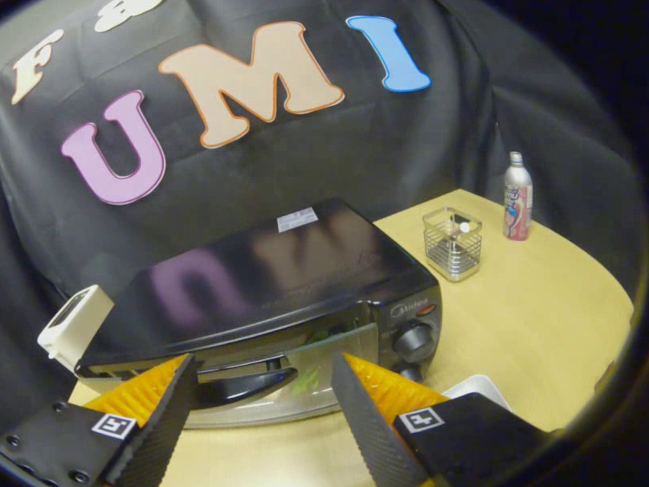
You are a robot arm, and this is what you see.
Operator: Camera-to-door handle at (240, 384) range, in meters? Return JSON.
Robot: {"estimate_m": 0.15}
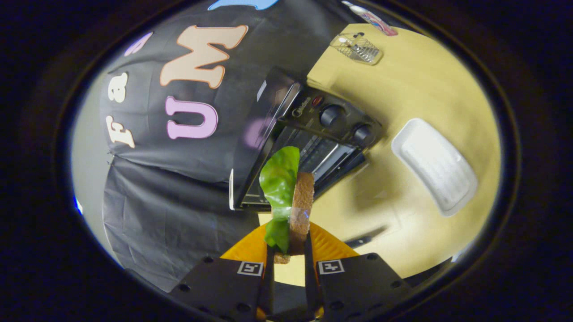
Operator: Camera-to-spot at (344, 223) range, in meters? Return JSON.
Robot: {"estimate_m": 0.29}
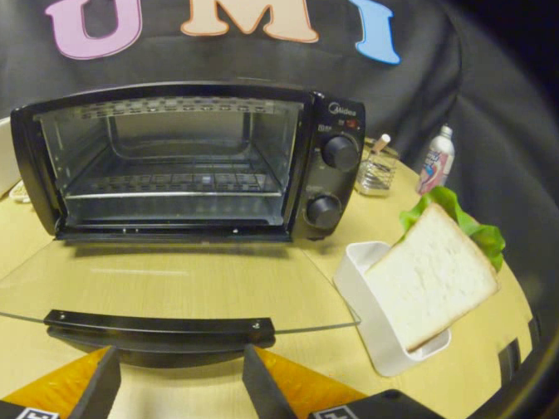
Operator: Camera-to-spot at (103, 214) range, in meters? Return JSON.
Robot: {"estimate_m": 0.26}
